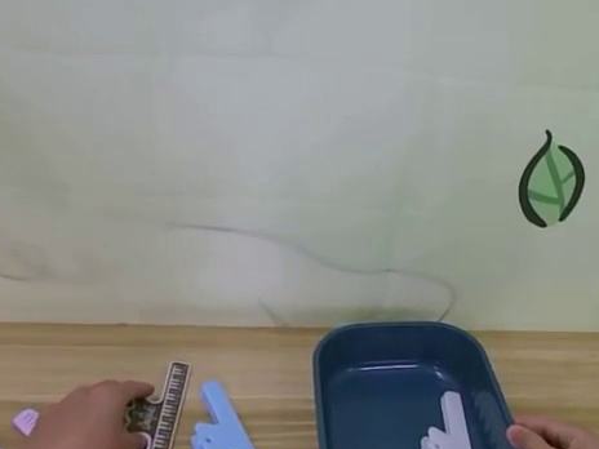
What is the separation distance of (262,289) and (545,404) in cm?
31.3

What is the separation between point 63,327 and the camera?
736mm

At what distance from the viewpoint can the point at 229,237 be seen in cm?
63.4

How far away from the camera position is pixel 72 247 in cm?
64.7

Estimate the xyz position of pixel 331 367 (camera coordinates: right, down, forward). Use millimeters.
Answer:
(32, 154, 652)

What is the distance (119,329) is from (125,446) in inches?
8.16

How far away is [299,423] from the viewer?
63.7 cm

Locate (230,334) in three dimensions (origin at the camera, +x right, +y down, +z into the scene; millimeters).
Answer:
(-71, 130, 731)

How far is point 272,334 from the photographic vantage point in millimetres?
731

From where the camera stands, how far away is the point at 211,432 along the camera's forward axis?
60.4cm

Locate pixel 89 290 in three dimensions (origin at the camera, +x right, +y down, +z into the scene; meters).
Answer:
(-0.203, 0.071, 0.694)

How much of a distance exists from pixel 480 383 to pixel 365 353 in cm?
11.6

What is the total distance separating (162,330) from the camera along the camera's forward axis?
73.6 centimetres

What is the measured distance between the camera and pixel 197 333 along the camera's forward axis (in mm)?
732

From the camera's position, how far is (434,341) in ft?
2.169
